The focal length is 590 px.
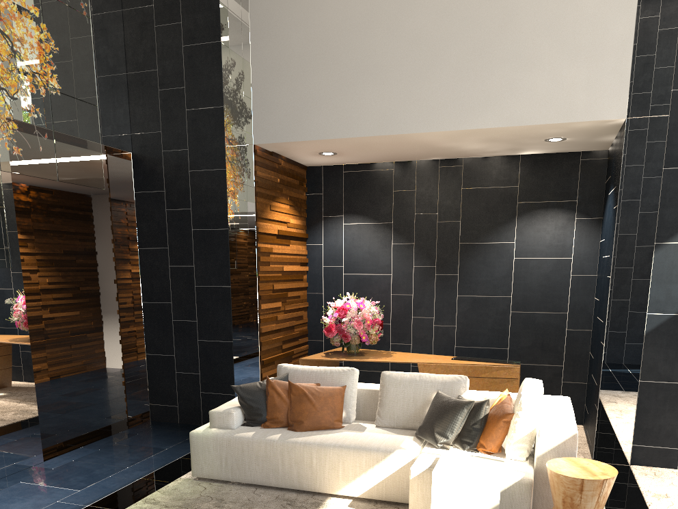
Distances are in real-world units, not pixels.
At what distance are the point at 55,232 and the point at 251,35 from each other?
4978mm

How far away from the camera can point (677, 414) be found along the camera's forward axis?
15.4ft

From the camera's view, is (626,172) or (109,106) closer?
(626,172)

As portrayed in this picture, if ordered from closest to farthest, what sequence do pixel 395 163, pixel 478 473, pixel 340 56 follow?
pixel 478 473, pixel 340 56, pixel 395 163

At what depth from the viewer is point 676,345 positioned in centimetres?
474

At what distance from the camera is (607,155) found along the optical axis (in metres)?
6.18

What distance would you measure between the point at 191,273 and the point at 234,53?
2072 millimetres

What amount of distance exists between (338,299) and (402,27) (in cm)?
252

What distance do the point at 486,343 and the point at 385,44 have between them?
10.1 feet

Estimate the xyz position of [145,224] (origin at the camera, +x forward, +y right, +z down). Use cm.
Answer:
(636, -200, -29)

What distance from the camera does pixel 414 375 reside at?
4.56 m

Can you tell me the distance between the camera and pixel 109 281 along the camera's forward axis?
990 centimetres

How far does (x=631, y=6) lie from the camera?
4.99 meters

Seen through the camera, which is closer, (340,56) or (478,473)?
(478,473)

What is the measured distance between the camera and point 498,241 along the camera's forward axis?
647cm

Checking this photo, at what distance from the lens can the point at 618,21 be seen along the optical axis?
5.01 m

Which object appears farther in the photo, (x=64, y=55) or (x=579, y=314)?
(x=579, y=314)

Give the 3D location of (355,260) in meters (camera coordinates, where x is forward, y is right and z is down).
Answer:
(6.98, 0.19, 0.08)

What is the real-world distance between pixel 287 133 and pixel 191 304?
6.36 feet

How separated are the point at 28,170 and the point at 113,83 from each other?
8.30 ft

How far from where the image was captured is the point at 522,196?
6.42 metres

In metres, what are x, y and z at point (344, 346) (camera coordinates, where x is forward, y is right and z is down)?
(6.17, 0.06, 0.95)

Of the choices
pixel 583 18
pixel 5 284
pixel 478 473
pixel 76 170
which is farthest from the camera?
pixel 583 18
